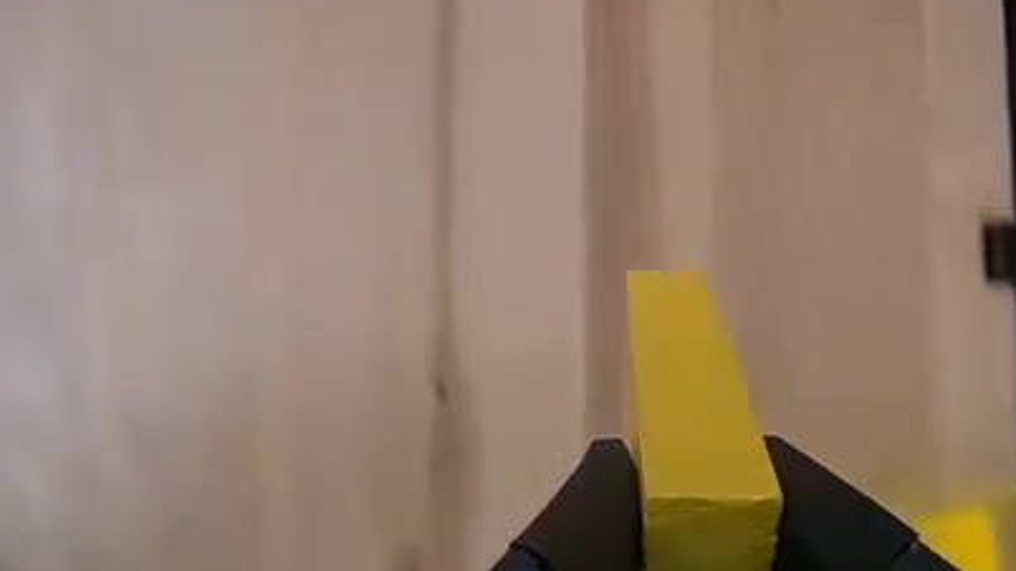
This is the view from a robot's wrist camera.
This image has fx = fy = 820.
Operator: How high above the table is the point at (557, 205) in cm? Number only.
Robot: 0.0
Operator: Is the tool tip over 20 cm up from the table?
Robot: No
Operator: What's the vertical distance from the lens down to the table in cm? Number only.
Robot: 23.4
